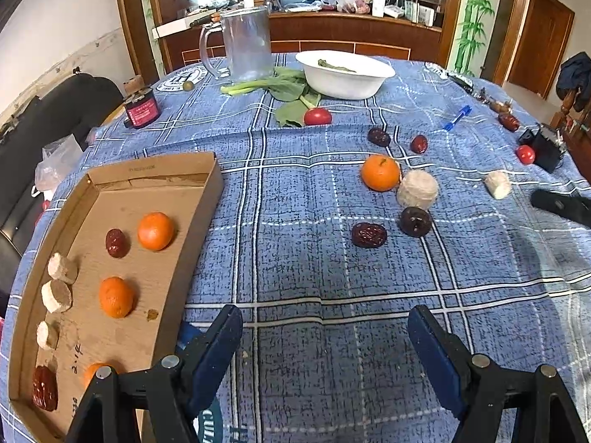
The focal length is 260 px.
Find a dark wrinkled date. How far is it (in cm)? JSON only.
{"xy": [367, 234], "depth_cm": 19.4}
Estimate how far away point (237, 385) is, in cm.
13.8
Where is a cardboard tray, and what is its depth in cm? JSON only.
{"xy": [179, 185], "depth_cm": 23.3}
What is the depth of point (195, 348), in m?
0.074
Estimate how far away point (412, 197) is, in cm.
21.0
